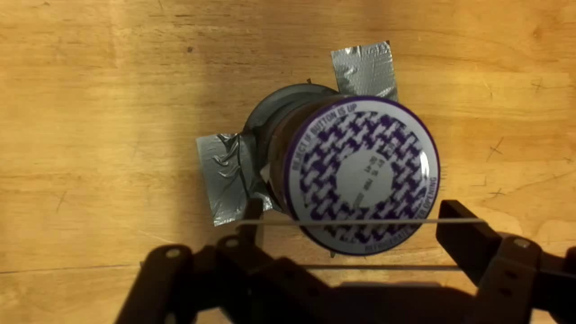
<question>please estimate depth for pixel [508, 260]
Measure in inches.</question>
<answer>3.9 inches</answer>
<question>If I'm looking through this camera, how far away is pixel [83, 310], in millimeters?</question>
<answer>260 millimeters</answer>
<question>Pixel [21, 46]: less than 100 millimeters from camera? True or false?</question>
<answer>false</answer>
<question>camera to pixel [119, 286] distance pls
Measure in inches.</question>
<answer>10.3 inches</answer>
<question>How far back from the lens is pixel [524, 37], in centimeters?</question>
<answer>27.6 centimeters</answer>
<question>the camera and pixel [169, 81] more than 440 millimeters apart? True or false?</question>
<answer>false</answer>
